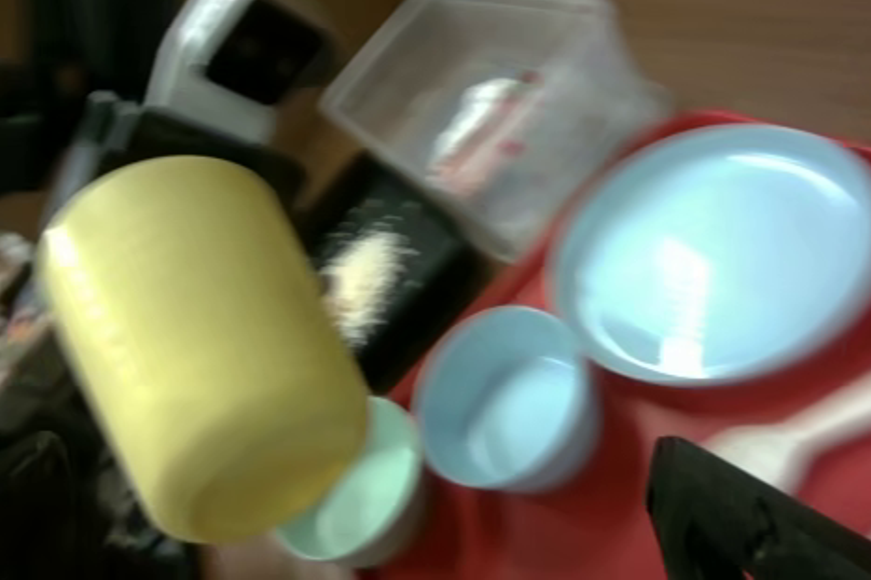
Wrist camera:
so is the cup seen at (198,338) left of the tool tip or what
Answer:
yes
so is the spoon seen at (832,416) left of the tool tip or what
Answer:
no
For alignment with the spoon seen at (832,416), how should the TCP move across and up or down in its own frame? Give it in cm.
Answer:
right 21.5, down 11.5
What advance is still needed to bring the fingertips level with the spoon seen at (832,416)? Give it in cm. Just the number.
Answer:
14.6
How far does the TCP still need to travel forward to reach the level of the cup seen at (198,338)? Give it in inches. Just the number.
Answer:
1.7
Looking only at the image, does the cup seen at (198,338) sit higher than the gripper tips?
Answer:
yes
